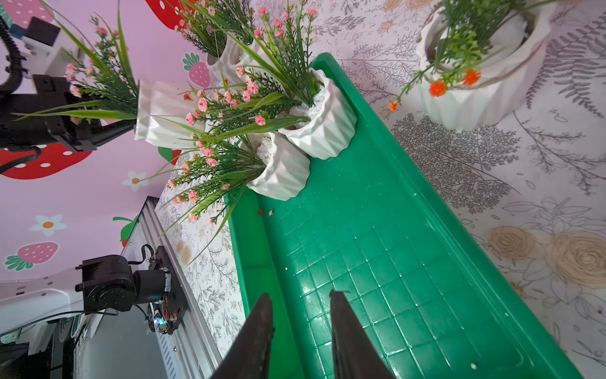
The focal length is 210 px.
Input: Judging from the image, how far is the surface at 453,38 from the surface at 292,181? Answer in centimetres. Round it. Just the number.
Output: 22
Input: how far is it the surface at 119,67 to the surface at 159,99
Answer in centimetres. Round it. Just the number.
Output: 6
Input: Which is at a greater distance from the camera, the surface at 302,149 or the surface at 453,38?
Output: surface at 302,149
Input: I need the actual distance from the surface at 167,256 to the surface at 400,79, not the on-screen one. Answer in centimetres. Round it. Just the number.
Output: 59
Input: does the surface at 159,99 exceed 14 centimeters in distance from the camera
Yes or no?
Output: yes
Input: Judge whether the surface at 292,181 lies more than 50 centimeters away from the camera. Yes or no?
Output: no
